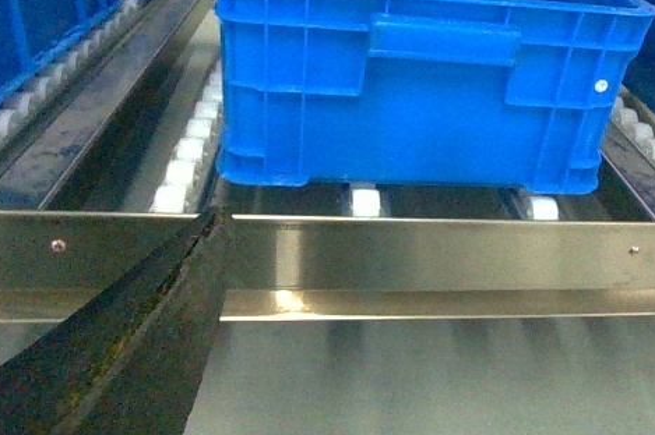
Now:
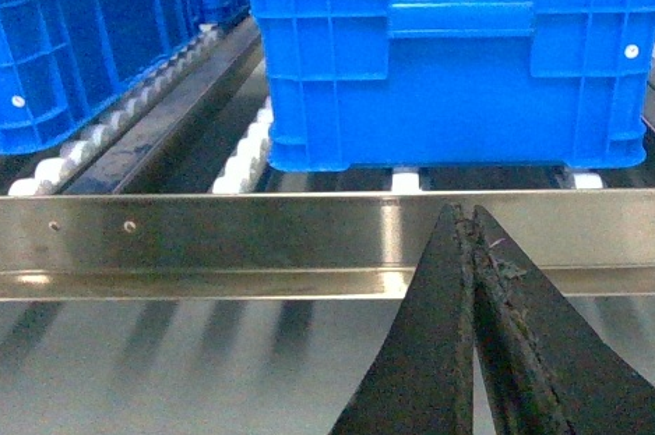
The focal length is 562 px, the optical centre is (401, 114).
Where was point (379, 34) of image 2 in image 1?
[357, 49]
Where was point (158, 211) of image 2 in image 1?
[93, 230]
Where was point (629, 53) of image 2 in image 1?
[599, 87]
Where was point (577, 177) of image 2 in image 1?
[534, 201]
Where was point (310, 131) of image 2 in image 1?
[271, 144]
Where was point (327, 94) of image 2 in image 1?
[293, 106]
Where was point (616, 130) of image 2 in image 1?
[576, 158]
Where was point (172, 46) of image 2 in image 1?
[89, 16]
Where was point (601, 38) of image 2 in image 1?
[576, 71]
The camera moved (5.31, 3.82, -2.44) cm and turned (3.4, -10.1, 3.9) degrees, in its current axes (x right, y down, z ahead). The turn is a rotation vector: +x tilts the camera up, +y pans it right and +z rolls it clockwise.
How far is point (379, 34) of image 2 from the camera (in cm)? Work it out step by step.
Same point in image 1: (357, 49)
Lens distortion: small
Corrected for the turn = (357, 49) rotated by (-3.4, 10.1, -3.9) degrees = (453, 82)
Parallax in x = 453 - 379 = 74 px
Pixels from centre = 453 - 401 = 52 px
Depth = (focal length · move right - pixels from centre · move ahead) / parallax = (562 · 5.31 - 52 · (-2.44)) / 74 = (2984.22 - (-126.88)) / 74 = 3111.1 / 74 = 42.0 cm
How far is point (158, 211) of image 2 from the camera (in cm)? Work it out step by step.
Same point in image 1: (93, 230)
Lens distortion: small
Corrected for the turn = (93, 230) rotated by (-3.4, 10.1, -3.9) degrees = (217, 272)
Parallax in y = 272 - 211 = 61 px
Pixels from centre = 272 - 114 = 158 px
Depth = (focal length · move down - pixels from centre · move ahead) / parallax = (562 · 3.82 - 158 · (-2.44)) / 61 = (2146.84 - (-385.52)) / 61 = 2532.36 / 61 = 41.5 cm
